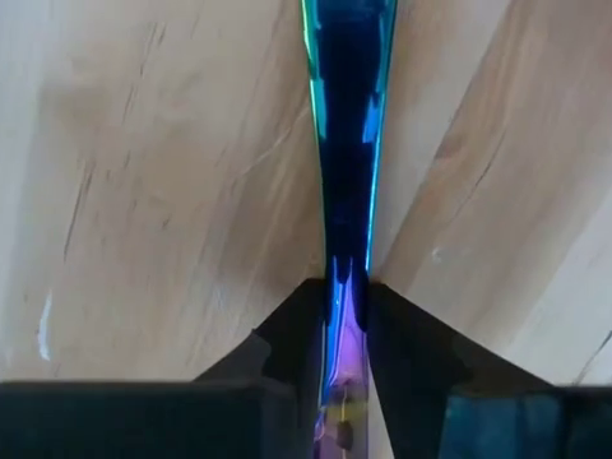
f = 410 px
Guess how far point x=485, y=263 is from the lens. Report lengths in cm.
roughly 9.7 cm
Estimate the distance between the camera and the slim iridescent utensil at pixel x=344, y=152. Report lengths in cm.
roughly 8.2 cm
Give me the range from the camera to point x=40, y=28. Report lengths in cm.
roughly 7.8 cm
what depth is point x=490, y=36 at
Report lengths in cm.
roughly 7.8 cm
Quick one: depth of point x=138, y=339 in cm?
roughly 10.5 cm
